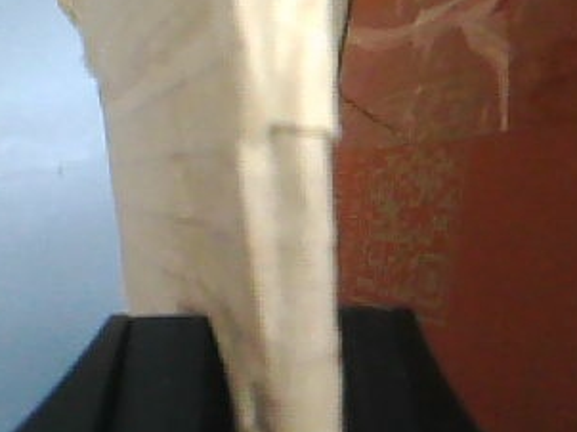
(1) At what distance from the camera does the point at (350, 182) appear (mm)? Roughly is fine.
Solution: 248 mm.
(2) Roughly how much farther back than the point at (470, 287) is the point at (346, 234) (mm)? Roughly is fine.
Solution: 61 mm.
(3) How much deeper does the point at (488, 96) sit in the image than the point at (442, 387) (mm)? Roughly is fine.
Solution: 93 mm.
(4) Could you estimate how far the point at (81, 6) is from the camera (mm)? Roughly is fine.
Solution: 175 mm.
